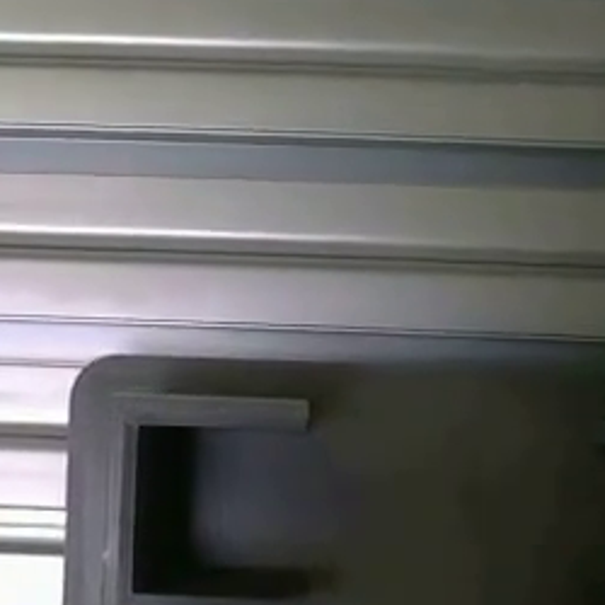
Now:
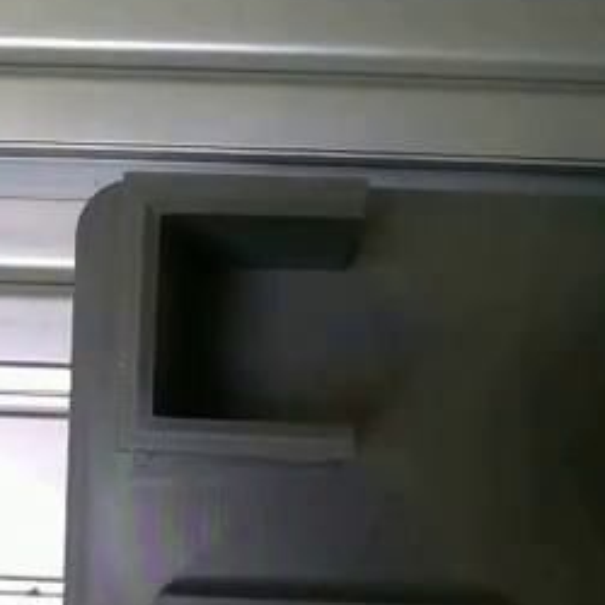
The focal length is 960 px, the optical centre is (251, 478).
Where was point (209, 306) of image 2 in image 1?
[184, 464]
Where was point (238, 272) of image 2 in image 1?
[209, 435]
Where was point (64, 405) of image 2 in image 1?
[60, 539]
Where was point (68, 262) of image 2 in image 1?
[62, 420]
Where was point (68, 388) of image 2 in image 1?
[64, 529]
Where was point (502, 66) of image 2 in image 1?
[440, 250]
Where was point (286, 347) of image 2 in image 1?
[251, 499]
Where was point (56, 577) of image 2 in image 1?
out of view
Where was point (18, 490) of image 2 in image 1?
out of view
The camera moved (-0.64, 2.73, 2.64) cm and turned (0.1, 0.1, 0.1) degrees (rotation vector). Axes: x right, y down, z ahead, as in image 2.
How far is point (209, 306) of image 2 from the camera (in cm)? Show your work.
Same point in image 1: (184, 464)
Lens distortion: small
Corrected for the turn = (184, 464) rotated by (-0.1, -0.1, -0.1) degrees = (182, 466)
Disparity in y = 466 − 306 = 160 px
Pixels from centre = 466 − 478 = -12 px
Depth = (focal length × move down − pixels from centre × move ahead) ÷ disparity = (960 × 2.73 − (-12) × 2.64) ÷ 160 = (2620.8 − (-31.68)) ÷ 160 = 2652.48 ÷ 160 = 16.6 cm
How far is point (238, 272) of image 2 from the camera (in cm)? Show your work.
Same point in image 1: (209, 435)
Lens distortion: small
Corrected for the turn = (209, 435) rotated by (-0.1, -0.1, -0.1) degrees = (207, 437)
Disparity in y = 437 − 272 = 165 px
Pixels from centre = 437 − 478 = -41 px
Depth = (focal length × move down − pixels from centre × move ahead) ÷ disparity = (960 × 2.73 − (-41) × 2.64) ÷ 165 = (2620.8 − (-108.24)) ÷ 165 = 2729.04 ÷ 165 = 16.5 cm
